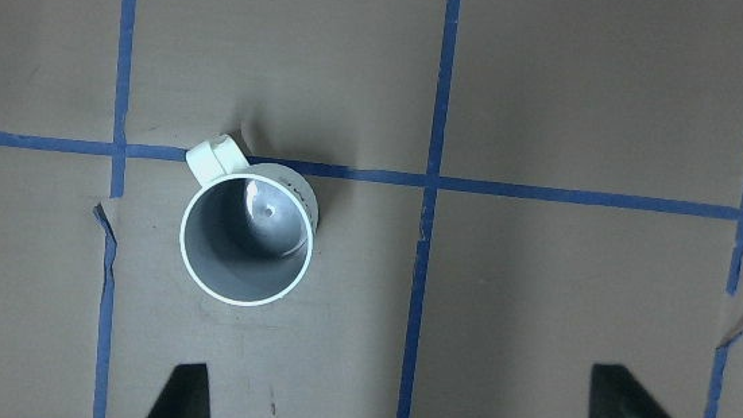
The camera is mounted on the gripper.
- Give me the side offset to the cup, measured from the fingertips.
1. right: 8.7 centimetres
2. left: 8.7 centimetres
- 2
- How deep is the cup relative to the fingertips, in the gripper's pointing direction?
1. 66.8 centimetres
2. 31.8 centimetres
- 2
